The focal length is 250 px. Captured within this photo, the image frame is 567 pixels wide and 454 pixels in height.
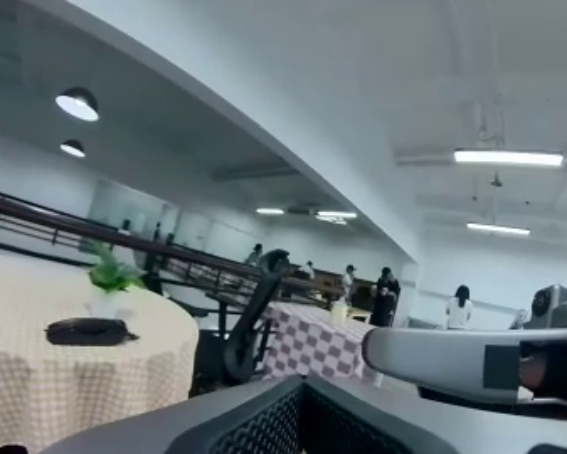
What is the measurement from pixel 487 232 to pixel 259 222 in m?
5.902

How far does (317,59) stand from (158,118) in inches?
141.22

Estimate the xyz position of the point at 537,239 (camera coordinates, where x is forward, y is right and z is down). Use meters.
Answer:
(4.070, 5.531, 0.156)

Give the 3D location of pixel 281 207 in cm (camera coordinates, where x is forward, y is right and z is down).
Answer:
(684.7, -4.9, -52.4)

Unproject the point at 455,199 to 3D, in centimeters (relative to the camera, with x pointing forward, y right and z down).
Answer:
(469.6, 358.7, -64.4)

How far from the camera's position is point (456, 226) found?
208.38 inches

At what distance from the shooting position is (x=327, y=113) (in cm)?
281.5

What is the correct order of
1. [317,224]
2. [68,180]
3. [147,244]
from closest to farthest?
[147,244] < [68,180] < [317,224]

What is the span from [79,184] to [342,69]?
5837mm

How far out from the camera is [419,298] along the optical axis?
17.761 feet

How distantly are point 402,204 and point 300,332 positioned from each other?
399.6 centimetres

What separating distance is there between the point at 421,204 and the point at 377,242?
1.441 m

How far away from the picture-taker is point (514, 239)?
14.475ft

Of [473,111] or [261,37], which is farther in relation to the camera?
[473,111]

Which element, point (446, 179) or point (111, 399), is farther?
point (446, 179)

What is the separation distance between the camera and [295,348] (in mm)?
1597

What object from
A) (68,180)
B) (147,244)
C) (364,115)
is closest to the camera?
(147,244)

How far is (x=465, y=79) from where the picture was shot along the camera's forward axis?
233.1 cm

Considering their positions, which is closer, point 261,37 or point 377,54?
point 261,37

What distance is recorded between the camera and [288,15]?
2.224m

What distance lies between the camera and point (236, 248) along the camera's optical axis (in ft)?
23.260

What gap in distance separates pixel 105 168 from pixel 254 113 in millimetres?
4903

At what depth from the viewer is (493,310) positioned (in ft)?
14.023
